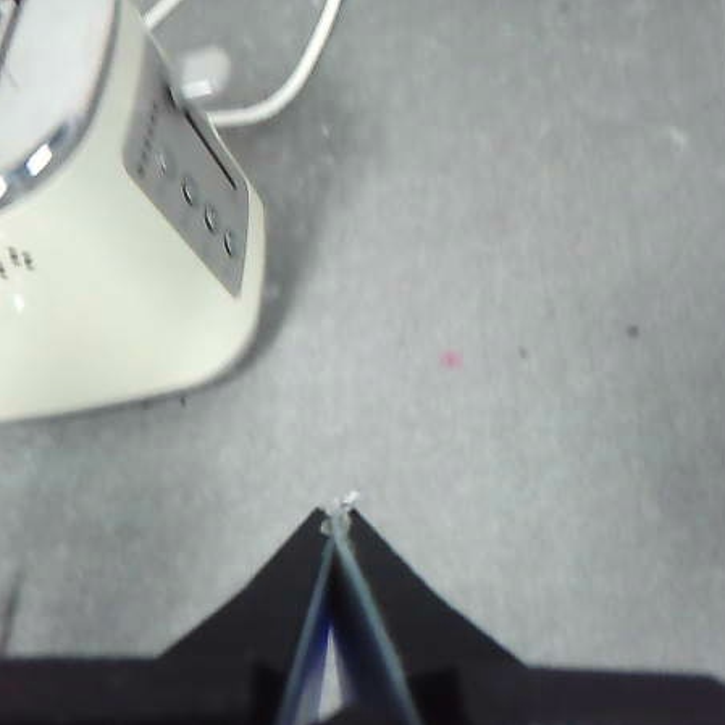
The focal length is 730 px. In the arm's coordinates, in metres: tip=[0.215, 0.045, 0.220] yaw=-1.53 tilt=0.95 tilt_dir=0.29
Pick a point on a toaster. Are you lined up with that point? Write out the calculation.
Toaster: at (49, 251)
Where the gripper would land if lowered vertically: (511, 691)
Error right in the picture ≈ -0.148 m
Error up in the picture ≈ 0.152 m
Picture right, in the arm's axes = (cos(yaw), sin(yaw)) = (cos(-1.53), sin(-1.53)) = (0.041, -0.999)
Picture up, in the arm's axes = (-sin(yaw), cos(yaw)) = (0.999, 0.041)
Move = error right × picture right + error up × picture up = -0.148 × (0.041, -0.999) + 0.152 × (0.999, 0.041) = (0.146, 0.154) m
New position = tip + move = (0.215, 0.045) + (0.146, 0.154) = (0.361, 0.199) m
Distance to move = √(0.146² + 0.154²) = 0.212 m
Lined up (within 0.02 m)? 0.212 ≥ 0.02, so no
